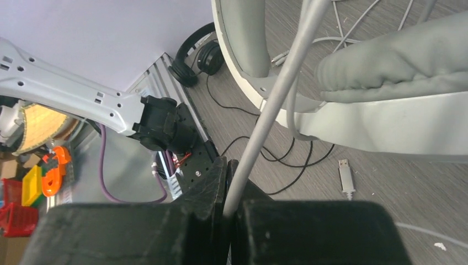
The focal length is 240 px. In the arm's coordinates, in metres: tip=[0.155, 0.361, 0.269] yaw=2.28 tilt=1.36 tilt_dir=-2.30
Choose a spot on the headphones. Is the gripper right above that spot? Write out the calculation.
Headphones: pixel (210, 59)
Going straight down, the gripper lands at: (315, 213)
Offset right in the picture ≈ -0.150 m
Offset up in the picture ≈ 0.306 m
Picture right, in the arm's axes = (cos(yaw), sin(yaw)) = (cos(2.28), sin(2.28)) = (-0.651, 0.759)
Picture up, in the arm's axes = (-sin(yaw), cos(yaw)) = (-0.759, -0.651)
Move = offset right × picture right + offset up × picture up = -0.150 × (-0.651, 0.759) + 0.306 × (-0.759, -0.651) = (-0.135, -0.313) m
Goal = tip + move = (0.155, 0.361) + (-0.135, -0.313) = (0.020, 0.048) m
Length of the move = √((-0.135)² + (-0.313)²) = 0.341 m
Lined up (within 0.02 m)? 0.341 ≥ 0.02, so no
